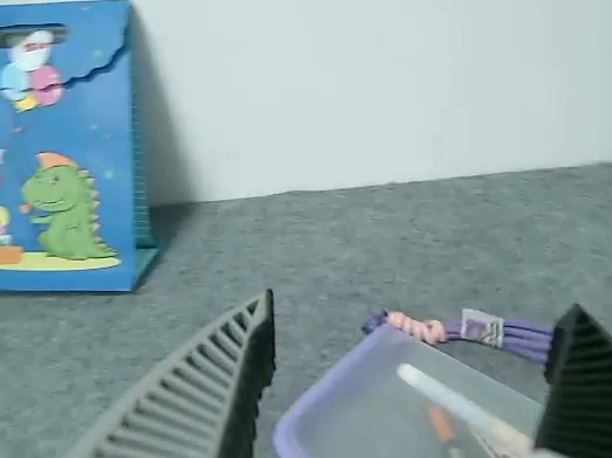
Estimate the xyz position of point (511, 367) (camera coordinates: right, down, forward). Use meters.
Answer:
(0.140, 0.094, 0.360)

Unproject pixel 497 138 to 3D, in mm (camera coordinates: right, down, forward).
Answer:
(197, -93, 539)

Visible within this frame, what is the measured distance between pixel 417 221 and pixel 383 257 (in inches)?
2.48

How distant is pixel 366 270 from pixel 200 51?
0.261 meters

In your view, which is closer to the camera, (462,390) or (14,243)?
(462,390)

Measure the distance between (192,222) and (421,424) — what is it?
33.3 centimetres

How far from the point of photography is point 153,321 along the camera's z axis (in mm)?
454

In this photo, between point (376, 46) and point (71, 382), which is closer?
point (71, 382)

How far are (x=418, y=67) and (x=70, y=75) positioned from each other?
321mm

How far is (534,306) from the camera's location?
401 mm

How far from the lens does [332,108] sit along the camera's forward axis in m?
0.531

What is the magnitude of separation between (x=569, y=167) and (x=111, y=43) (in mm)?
464

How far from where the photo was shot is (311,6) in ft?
1.563

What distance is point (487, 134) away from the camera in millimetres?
537

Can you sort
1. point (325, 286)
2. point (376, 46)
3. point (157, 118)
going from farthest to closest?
1. point (157, 118)
2. point (376, 46)
3. point (325, 286)

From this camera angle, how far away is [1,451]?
37.3 centimetres

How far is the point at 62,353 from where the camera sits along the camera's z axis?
44.1cm

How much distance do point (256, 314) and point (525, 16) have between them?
0.462 metres

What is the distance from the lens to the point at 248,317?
117 millimetres

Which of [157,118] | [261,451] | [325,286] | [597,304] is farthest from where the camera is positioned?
[157,118]

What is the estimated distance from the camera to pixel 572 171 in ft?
1.764

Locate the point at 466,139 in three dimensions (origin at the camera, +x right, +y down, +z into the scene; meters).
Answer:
(0.166, -0.093, 0.542)

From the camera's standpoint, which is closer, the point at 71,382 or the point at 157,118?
the point at 71,382
